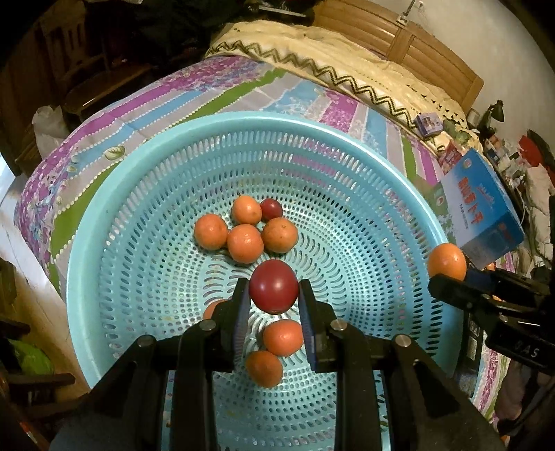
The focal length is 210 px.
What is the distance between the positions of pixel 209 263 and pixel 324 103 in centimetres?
51.9

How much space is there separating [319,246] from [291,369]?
156 millimetres

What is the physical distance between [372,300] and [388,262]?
0.053 meters

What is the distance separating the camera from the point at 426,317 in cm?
17.1

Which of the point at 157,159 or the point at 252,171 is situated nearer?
the point at 157,159

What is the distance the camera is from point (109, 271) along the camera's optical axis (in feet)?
0.391

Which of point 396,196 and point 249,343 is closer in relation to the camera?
point 249,343

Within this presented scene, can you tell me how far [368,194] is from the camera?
252 mm

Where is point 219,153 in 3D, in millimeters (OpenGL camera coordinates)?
(-62, 85, -215)

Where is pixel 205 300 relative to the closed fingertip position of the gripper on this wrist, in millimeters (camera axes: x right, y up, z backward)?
(-74, -37, -75)

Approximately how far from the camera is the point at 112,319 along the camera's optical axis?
10.7 cm

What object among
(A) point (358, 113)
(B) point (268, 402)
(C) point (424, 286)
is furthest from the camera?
(A) point (358, 113)

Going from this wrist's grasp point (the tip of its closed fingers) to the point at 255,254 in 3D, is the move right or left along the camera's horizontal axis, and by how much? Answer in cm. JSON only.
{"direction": "left", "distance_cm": 2.2}

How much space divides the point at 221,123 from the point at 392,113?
0.657m

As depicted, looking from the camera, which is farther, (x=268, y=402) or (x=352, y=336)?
(x=268, y=402)

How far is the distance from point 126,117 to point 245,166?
31.8 centimetres

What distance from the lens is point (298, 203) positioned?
290 mm

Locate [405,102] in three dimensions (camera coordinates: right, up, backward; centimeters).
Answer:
(49.8, 50.0, -60.5)

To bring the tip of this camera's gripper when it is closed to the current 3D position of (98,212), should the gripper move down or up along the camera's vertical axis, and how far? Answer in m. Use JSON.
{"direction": "up", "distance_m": 0.049}

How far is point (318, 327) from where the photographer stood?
0.077 meters

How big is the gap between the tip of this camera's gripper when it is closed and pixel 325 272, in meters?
0.139

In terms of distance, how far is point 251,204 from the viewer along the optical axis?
246mm

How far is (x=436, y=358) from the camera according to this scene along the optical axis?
12.8cm

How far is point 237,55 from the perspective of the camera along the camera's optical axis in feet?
1.901

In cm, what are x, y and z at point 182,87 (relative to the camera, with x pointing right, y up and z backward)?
(-23.8, 36.3, -40.7)

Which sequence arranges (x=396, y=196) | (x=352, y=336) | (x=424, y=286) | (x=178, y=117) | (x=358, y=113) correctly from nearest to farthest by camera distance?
(x=352, y=336)
(x=424, y=286)
(x=396, y=196)
(x=178, y=117)
(x=358, y=113)
